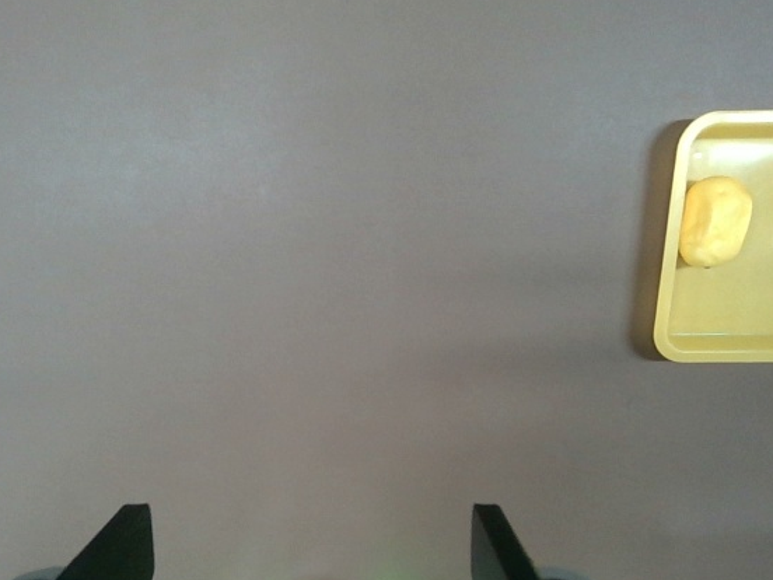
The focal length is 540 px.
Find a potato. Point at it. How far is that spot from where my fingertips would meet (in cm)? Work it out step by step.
Where the fingertips would meet: at (313, 540), depth ≈ 16.4 cm
Potato: at (717, 202), depth ≈ 54.6 cm
Forward = object depth - fingertip depth = 54.6 - 16.4 = 38.2 cm
Right of the fingertips ≈ 38.6 cm
Down from the fingertips ≈ -19.7 cm
Total distance = √(forward² + right² + down²) = √(38.2² + 38.6² + (-19.7)²) = 57.8 cm
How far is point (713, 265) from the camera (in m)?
0.566
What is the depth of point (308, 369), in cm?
64.3
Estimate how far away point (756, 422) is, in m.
0.635
